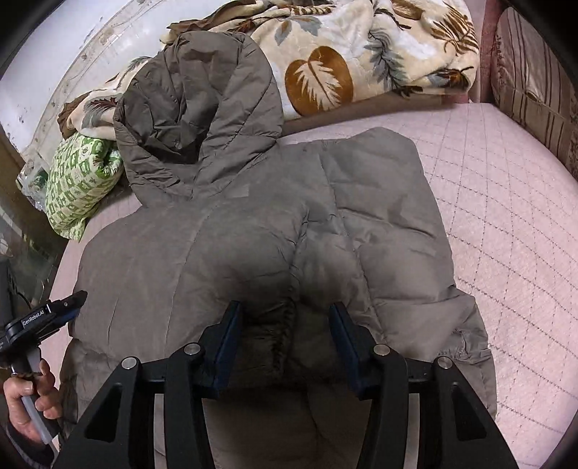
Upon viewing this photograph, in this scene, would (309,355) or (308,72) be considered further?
(308,72)

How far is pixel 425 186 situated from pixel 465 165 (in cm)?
14.0

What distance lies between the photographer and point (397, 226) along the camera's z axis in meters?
0.122

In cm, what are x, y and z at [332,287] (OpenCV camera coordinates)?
(2.5, 2.1, 11.6)

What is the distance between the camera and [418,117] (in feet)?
0.896

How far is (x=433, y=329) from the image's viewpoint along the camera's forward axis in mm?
89

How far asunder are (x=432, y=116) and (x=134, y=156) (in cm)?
49.9

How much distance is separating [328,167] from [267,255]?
92 mm

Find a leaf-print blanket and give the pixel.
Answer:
[347, 58]

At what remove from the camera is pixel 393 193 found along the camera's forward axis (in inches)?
5.20

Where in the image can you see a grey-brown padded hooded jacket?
(260, 231)

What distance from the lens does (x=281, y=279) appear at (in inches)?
4.74

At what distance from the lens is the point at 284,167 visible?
0.213 metres

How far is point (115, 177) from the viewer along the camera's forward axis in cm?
38.3

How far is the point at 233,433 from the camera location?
0.098 meters

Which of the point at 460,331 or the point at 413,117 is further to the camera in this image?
the point at 413,117

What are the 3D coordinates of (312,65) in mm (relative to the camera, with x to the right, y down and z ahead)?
(43, -285, 257)

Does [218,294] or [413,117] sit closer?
[218,294]

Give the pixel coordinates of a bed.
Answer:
[506, 202]

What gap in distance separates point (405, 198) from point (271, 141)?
199 mm
